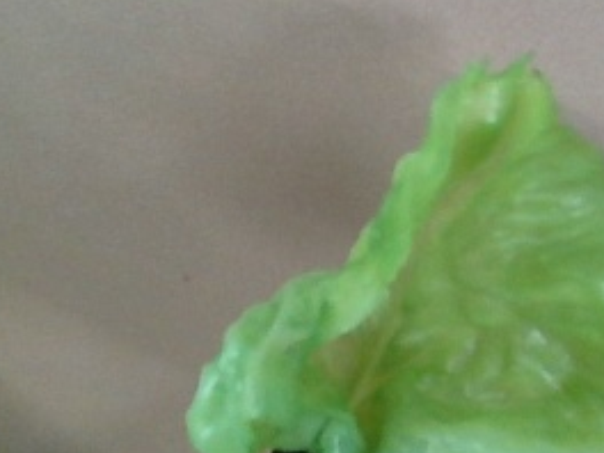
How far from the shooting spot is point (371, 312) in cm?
14.8

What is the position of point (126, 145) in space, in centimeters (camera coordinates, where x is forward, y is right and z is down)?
(20.7, -3.9, -1.9)

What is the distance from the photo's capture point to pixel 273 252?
21.0cm

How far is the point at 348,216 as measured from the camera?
0.20 meters

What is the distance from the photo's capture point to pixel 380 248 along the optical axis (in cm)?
15.0

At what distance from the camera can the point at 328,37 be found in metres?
0.19

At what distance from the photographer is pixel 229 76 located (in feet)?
0.65

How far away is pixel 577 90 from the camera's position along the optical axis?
0.615 feet

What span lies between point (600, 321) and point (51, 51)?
132mm

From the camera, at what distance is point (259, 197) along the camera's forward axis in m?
0.21

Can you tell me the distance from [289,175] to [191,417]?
0.207ft

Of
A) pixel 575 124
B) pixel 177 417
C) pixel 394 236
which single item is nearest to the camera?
pixel 394 236

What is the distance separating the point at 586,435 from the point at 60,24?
0.459ft

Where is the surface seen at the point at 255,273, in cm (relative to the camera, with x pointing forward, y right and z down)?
(21.2, -1.0, 1.1)

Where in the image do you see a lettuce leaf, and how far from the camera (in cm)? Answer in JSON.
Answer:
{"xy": [470, 321], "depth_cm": 14.7}

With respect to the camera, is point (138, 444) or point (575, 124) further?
point (138, 444)

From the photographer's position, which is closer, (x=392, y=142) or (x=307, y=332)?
(x=307, y=332)
